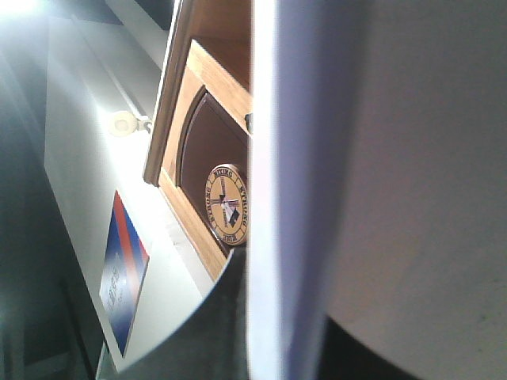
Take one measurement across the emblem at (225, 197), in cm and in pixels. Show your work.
Actual size ≈ 15.6 cm
Edges: (222, 164), (230, 244)
Size in pixels = √((230 − 222)² + (244 − 164)²) = 80 px
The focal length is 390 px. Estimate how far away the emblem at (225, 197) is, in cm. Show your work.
Depth = focal length × actual size / size in pixels = 390 × 15.6 / 80 = 76.0 cm
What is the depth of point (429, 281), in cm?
35.4
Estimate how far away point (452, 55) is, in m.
0.314
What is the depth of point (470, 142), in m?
0.326
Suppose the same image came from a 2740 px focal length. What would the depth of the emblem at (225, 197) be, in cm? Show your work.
Depth = focal length × actual size / size in pixels = 2740 × 15.6 / 80 = 534.3 cm
